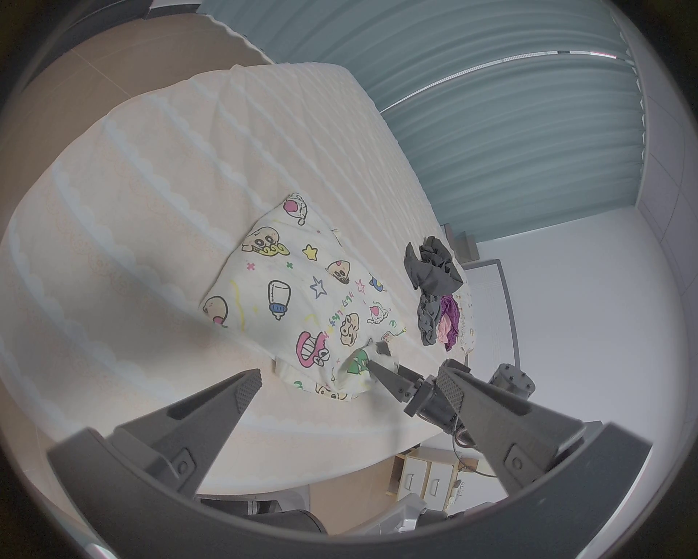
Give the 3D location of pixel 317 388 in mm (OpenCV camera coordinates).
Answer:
(-39, 137, 217)

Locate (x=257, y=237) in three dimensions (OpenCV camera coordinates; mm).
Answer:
(-93, -43, 180)

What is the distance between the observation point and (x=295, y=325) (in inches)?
7.27

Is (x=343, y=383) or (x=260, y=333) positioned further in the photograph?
(x=343, y=383)

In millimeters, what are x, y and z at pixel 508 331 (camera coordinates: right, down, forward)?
(1340, 435, 1250)

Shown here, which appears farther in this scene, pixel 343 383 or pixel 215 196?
pixel 343 383

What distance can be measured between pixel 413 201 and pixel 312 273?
84.1 cm

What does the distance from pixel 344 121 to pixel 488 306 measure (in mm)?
1778

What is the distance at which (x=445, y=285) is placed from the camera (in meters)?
0.64

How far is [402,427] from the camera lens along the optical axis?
0.40 metres

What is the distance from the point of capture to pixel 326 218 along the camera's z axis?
323mm

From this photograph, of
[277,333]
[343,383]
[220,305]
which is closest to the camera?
[220,305]

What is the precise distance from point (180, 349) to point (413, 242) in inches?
28.71

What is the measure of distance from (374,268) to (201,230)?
337 millimetres

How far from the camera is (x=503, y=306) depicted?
54.11 inches

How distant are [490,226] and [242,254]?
7.468 feet

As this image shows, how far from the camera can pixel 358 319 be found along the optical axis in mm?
276

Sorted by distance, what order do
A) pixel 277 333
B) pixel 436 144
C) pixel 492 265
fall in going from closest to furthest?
pixel 277 333 → pixel 436 144 → pixel 492 265

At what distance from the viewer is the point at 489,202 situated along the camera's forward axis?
143.7cm

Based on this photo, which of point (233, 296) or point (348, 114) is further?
point (348, 114)

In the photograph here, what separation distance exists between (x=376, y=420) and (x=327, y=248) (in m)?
0.34

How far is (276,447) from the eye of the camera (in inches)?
6.43

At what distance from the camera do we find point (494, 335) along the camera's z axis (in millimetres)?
1309
